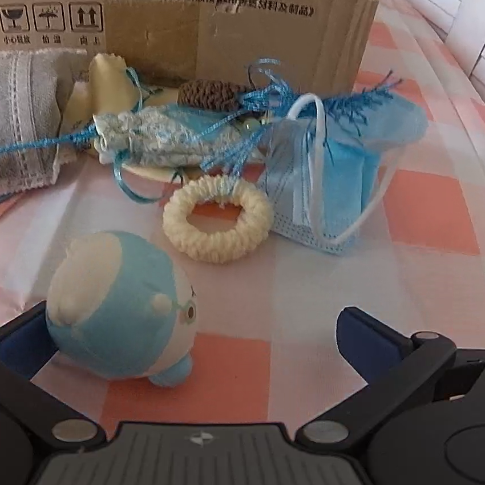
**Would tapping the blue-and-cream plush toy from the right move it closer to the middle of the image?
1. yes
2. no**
2.

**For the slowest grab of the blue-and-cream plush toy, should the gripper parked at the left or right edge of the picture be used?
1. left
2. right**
2.

